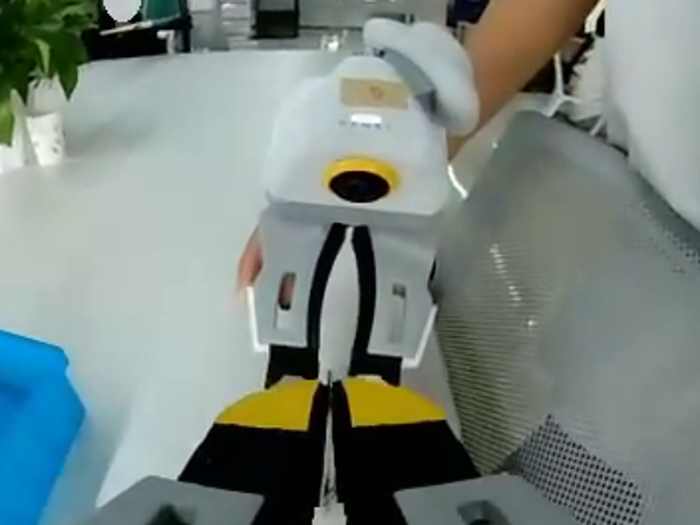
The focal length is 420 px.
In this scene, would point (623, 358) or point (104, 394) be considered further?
point (104, 394)

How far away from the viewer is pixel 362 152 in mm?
140

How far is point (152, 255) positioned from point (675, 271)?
1.326ft

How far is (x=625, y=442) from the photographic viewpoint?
7.34 inches

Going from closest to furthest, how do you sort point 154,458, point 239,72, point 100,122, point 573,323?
point 154,458
point 573,323
point 100,122
point 239,72

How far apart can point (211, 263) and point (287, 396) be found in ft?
0.918

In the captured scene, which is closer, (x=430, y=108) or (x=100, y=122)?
(x=430, y=108)

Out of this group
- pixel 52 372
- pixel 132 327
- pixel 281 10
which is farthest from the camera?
pixel 281 10

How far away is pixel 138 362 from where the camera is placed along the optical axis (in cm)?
26.0

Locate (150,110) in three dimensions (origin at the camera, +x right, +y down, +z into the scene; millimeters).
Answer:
(-417, -306, 760)

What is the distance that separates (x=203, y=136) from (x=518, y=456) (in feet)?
2.051

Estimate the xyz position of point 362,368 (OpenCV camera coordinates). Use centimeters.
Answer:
(0.6, 4.6, 17.8)

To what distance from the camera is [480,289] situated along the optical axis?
1.010 ft

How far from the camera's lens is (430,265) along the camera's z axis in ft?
0.635

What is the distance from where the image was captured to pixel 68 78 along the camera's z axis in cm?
48.5

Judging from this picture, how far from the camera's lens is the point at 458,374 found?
0.277m

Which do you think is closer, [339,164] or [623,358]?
[339,164]

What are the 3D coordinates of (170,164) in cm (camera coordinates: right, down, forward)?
(-25.3, -13.3, 53.9)

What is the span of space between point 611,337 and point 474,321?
11.0cm

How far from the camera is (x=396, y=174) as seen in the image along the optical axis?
0.149m

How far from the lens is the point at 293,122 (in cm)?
14.4

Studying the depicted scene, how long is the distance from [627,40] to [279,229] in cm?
22.3

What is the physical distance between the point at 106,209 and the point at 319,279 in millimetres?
356
